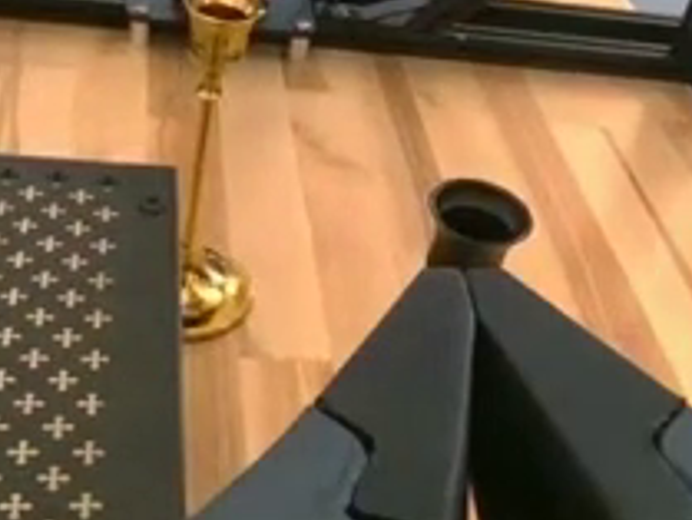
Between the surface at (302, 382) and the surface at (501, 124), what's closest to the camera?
The surface at (302, 382)
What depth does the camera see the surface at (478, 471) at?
94 mm
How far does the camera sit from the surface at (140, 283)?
350 mm
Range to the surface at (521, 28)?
828 mm
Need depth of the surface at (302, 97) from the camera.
720 mm
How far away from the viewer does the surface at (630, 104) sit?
798 mm
